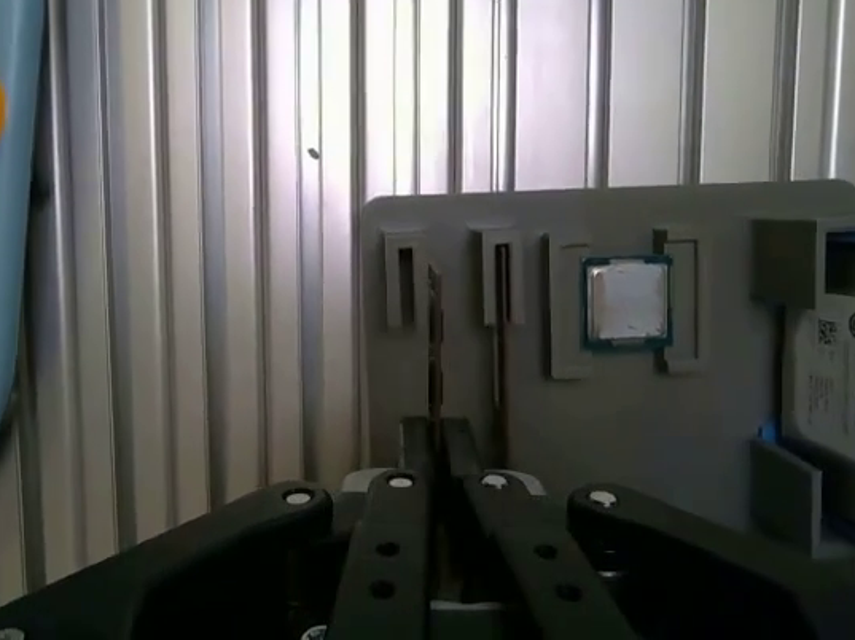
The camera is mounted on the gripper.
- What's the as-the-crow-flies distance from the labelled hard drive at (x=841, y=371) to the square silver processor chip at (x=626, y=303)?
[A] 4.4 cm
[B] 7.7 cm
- B
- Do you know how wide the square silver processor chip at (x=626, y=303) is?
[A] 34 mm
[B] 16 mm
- A
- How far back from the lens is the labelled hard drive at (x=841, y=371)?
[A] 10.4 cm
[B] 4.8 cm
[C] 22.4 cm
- C
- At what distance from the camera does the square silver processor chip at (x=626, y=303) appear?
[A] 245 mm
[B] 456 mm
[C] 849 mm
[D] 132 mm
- A
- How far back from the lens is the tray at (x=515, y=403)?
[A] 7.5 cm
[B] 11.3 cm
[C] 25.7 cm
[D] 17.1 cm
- C
